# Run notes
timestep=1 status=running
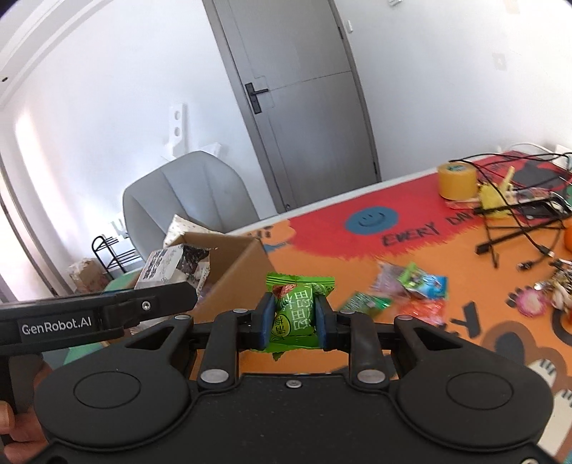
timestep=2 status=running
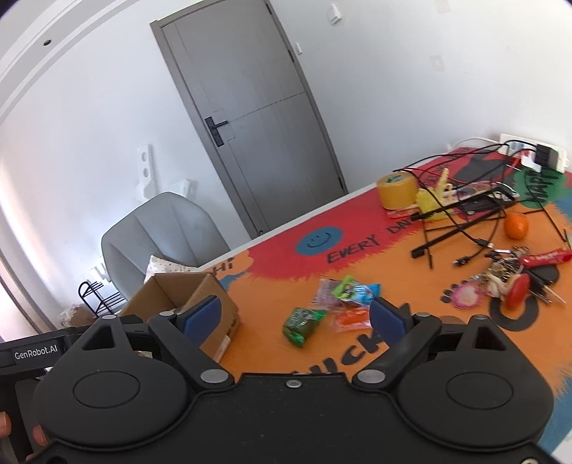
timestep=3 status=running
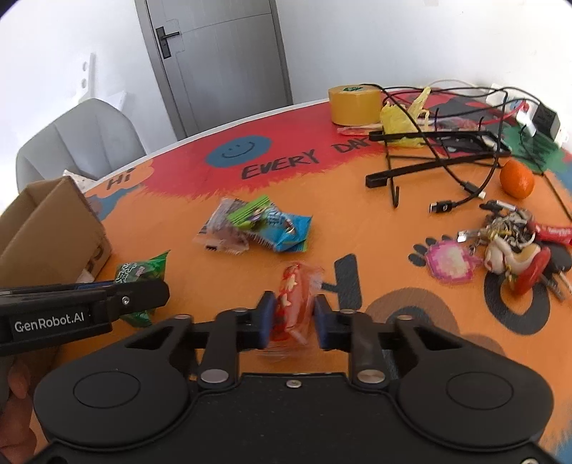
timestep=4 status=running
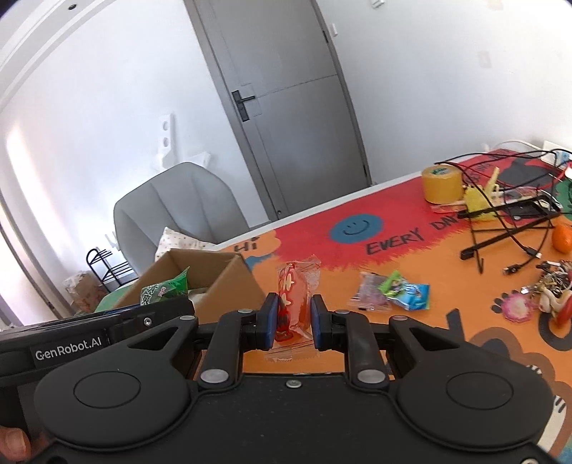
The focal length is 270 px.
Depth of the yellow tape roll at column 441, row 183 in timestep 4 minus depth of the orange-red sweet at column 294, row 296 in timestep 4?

About 0.9 feet.

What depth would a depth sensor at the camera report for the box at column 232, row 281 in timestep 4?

Roughly 1.0 feet from the viewpoint.

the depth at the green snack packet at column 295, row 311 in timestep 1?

I'd estimate 0.4 feet.

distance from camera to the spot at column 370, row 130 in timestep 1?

It's roughly 6.1 feet from the lens.

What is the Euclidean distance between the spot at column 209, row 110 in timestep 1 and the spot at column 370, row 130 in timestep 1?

About 3.9 feet apart.

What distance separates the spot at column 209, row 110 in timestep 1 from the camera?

That's 5.5 feet.

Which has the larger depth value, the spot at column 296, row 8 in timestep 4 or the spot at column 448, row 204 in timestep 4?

The more distant is the spot at column 296, row 8 in timestep 4.

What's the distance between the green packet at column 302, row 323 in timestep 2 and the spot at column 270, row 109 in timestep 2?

6.0 feet

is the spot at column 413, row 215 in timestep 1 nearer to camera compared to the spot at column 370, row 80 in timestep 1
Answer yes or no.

Yes

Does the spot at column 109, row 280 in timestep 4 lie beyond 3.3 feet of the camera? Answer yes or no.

Yes

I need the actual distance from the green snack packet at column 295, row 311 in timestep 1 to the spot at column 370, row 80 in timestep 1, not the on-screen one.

About 5.9 feet, straight-line.

